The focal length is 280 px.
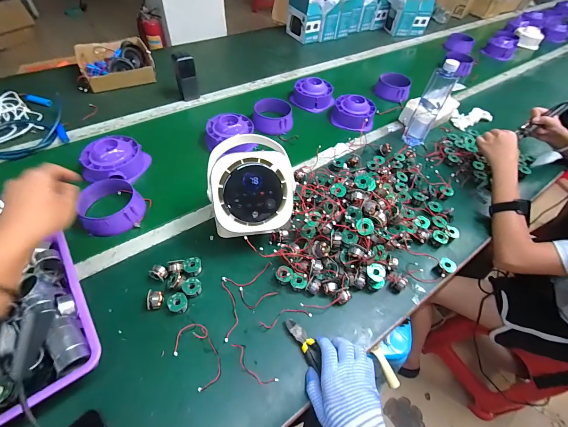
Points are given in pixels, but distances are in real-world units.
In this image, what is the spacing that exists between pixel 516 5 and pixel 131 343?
8.770 ft

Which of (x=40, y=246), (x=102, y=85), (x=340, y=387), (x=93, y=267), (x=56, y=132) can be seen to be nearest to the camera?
(x=340, y=387)

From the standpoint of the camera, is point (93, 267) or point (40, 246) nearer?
point (40, 246)

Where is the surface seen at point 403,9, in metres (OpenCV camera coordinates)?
(0.557, -0.951, 1.282)

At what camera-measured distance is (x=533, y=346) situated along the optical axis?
29.28 inches

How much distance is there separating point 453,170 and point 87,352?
92.1 cm

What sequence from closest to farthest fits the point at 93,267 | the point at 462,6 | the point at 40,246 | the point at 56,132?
the point at 40,246 < the point at 93,267 < the point at 56,132 < the point at 462,6

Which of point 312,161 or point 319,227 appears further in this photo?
point 312,161

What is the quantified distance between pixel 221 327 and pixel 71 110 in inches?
30.27

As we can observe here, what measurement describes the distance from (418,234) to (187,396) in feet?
1.734

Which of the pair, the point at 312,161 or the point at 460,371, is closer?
the point at 312,161

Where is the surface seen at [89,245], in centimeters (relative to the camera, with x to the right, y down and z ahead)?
(-42.8, 7.0, 60.7)

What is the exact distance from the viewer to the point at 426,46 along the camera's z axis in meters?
1.406

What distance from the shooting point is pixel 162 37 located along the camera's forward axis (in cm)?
218.2

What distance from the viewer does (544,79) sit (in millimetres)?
1154

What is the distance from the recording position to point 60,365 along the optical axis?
0.356m

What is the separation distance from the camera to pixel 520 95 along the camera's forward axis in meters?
0.997

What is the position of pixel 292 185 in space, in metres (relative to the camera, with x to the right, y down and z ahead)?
(0.016, -0.052, 0.505)

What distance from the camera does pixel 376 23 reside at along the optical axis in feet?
4.536

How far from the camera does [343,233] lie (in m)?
0.534

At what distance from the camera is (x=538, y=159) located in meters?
0.797

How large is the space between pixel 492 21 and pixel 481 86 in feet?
3.573

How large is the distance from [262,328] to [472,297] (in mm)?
714
